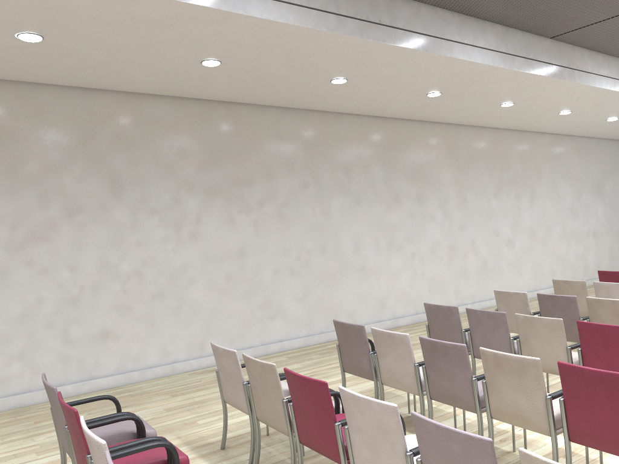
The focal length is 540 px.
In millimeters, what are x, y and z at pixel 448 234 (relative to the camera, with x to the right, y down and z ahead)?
(2535, 41, 9794)

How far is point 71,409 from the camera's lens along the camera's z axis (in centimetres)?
281

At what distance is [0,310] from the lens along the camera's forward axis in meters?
5.68

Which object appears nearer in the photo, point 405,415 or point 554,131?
point 405,415

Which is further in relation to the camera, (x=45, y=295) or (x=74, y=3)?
(x=45, y=295)

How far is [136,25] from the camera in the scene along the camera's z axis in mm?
4406

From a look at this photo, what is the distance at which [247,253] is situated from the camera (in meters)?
7.40

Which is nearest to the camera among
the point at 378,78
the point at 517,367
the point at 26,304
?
the point at 517,367

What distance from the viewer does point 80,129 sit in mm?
6181

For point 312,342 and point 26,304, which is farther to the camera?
point 312,342

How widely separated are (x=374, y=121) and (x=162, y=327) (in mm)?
4682

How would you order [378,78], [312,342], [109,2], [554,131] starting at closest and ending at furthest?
[109,2] → [378,78] → [312,342] → [554,131]

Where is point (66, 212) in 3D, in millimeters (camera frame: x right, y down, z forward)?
(-2758, -228, 6076)

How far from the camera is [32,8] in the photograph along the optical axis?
3988mm

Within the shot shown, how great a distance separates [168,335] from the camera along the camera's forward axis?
6.74m

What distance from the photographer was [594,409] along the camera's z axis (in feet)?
10.1

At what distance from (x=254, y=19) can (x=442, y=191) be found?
611cm

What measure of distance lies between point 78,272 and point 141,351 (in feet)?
3.99

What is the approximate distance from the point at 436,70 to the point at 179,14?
3.20 metres

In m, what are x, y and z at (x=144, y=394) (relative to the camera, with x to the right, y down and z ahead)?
(-1.84, 1.80, 5.96)

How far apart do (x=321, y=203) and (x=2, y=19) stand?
4.91m

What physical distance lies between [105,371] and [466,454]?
16.8ft

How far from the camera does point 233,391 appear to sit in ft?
13.5
